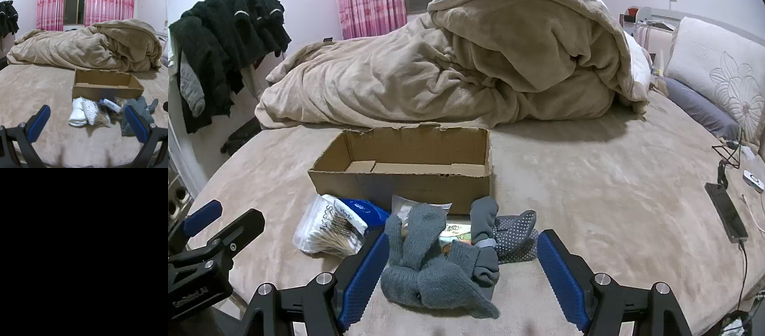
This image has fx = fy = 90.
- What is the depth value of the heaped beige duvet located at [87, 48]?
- around 17.6 inches
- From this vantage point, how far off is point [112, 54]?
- around 19.3 inches
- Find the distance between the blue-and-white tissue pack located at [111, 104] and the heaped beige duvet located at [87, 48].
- around 13.3 inches
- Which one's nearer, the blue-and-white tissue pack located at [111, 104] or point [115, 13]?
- the blue-and-white tissue pack located at [111, 104]
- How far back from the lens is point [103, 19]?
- around 83.6 inches
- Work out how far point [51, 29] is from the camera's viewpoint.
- around 89.0 inches
